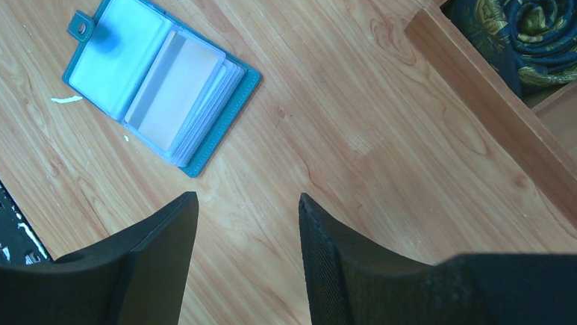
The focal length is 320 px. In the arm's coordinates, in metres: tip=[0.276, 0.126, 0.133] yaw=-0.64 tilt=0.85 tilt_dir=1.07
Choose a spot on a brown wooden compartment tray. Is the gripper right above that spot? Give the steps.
Brown wooden compartment tray: pixel (534, 132)
Spot straight below the gripper: (273, 177)
Error right in the picture ≈ 0.160 m
Error up in the picture ≈ 0.033 m
Picture right, in the arm's axes = (cos(yaw), sin(yaw)) = (cos(-0.64), sin(-0.64)) = (0.802, -0.597)
Picture up, in the arm's axes = (-sin(yaw), cos(yaw)) = (0.597, 0.802)
Move = error right * picture right + error up * picture up = 0.160 * (0.802, -0.597) + 0.033 * (0.597, 0.802) = (0.148, -0.069) m
New position = tip + move = (0.276, 0.126) + (0.148, -0.069) = (0.424, 0.057) m
Length of the move = sqrt(0.148^2 + (-0.069)^2) = 0.163 m
Lined up (within 0.02 m)? 0.163 >= 0.02, so no
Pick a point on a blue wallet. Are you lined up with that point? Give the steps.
Blue wallet: pixel (160, 78)
Spot straight below the gripper: (273, 177)
Error right in the picture ≈ -0.092 m
Error up in the picture ≈ 0.081 m
Picture right, in the arm's axes = (cos(yaw), sin(yaw)) = (cos(-0.64), sin(-0.64)) = (0.802, -0.597)
Picture up, in the arm's axes = (-sin(yaw), cos(yaw)) = (0.597, 0.802)
Move = error right * picture right + error up * picture up = -0.092 * (0.802, -0.597) + 0.081 * (0.597, 0.802) = (-0.025, 0.120) m
New position = tip + move = (0.276, 0.126) + (-0.025, 0.120) = (0.251, 0.246) m
Length of the move = sqrt((-0.025)^2 + 0.120^2) = 0.123 m
Lined up (within 0.02 m)? 0.123 >= 0.02, so no
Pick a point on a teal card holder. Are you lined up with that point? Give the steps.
Teal card holder: pixel (81, 26)
Spot straight below the gripper: (273, 177)
Error right in the picture ≈ -0.154 m
Error up in the picture ≈ 0.123 m
Picture right, in the arm's axes = (cos(yaw), sin(yaw)) = (cos(-0.64), sin(-0.64)) = (0.802, -0.597)
Picture up, in the arm's axes = (-sin(yaw), cos(yaw)) = (0.597, 0.802)
Move = error right * picture right + error up * picture up = -0.154 * (0.802, -0.597) + 0.123 * (0.597, 0.802) = (-0.050, 0.191) m
New position = tip + move = (0.276, 0.126) + (-0.050, 0.191) = (0.226, 0.317) m
Length of the move = sqrt((-0.050)^2 + 0.191^2) = 0.197 m
Lined up (within 0.02 m)? 0.197 >= 0.02, so no
